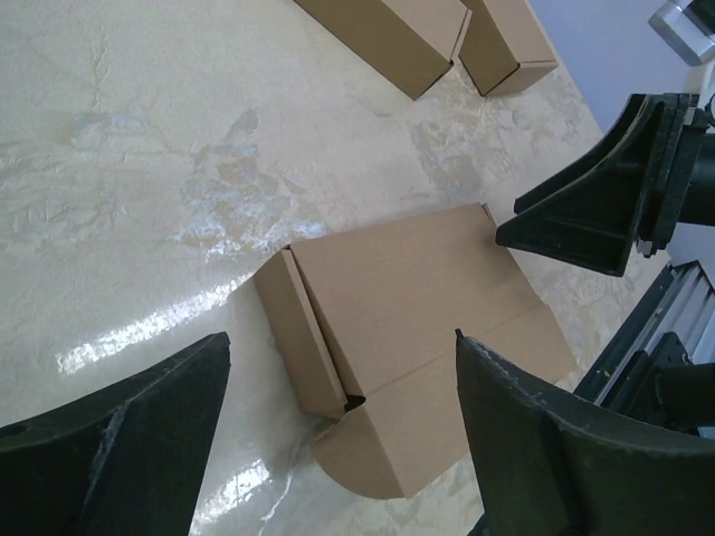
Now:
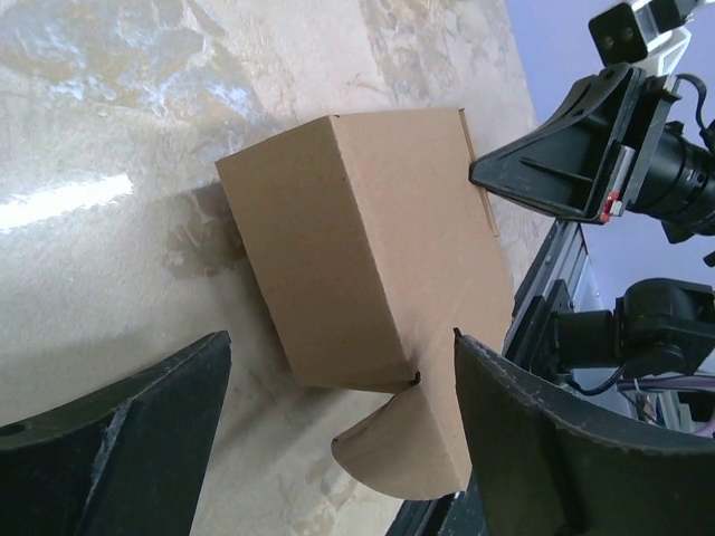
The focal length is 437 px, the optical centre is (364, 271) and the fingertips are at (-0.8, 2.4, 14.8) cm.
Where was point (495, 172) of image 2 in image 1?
[518, 236]
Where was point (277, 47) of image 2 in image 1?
[343, 189]
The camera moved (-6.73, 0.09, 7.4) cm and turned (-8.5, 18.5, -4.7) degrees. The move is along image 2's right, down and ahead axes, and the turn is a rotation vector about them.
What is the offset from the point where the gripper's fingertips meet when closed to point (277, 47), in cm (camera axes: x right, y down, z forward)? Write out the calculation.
Match in image 1: (343, 189)
Lens distortion: small
With the camera's turn undone = (343, 189) rotated by (8.5, -18.5, 4.7) degrees = (201, 103)
Parallax in x = 201 - 277 = -76 px
Pixels from centre = 201 - 364 = -163 px
Depth = (focal length * move right - pixels from centre * move ahead) / parallax = (437 * (-6.73) - (-163) * 7.4) / (-76) = (-2941.01 - (-1206.2)) / (-76) = -1734.81 / (-76) = 22.8 cm
Right of the camera = (x - centre x) * depth / focal length = (277 - 364) * 22.8 / 437 = -4.5 cm
Down from the camera = (y - centre y) * depth / focal length = (47 - 271) * 22.8 / 437 = -11.7 cm
From the fingertips = (right, down, depth) - fingertips = (-4.5, -11.7, 22.8) - (-0.8, 2.4, 14.8) = (-3.7, -14.1, 8.0) cm
Between the fingers? no
